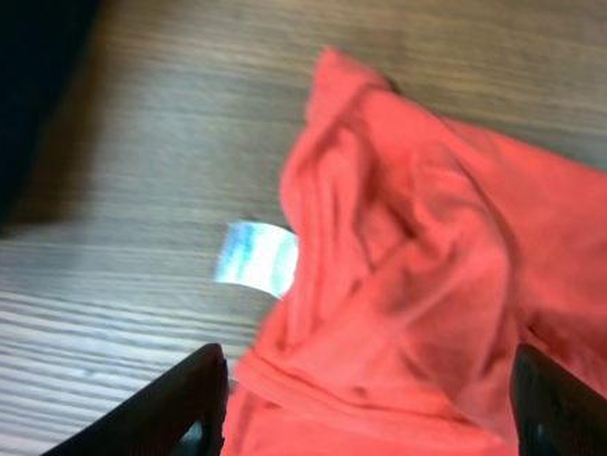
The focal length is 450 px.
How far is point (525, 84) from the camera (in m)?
0.215
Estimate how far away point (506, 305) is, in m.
0.203
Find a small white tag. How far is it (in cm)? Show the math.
Position in the image: (259, 252)
Edges: (251, 286), (267, 224)
Span in pixels = √((267 - 251)² + (286 - 224)²) = 64 px
Actual span ≈ 3.2 cm
Distance from the camera = focal length × actual span / span in pixels = 450 × 3.2 / 64 = 22.5 cm
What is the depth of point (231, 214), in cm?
21.8
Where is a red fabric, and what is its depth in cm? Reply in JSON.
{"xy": [481, 248], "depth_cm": 19.0}
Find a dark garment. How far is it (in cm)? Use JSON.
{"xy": [13, 3], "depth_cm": 17.3}
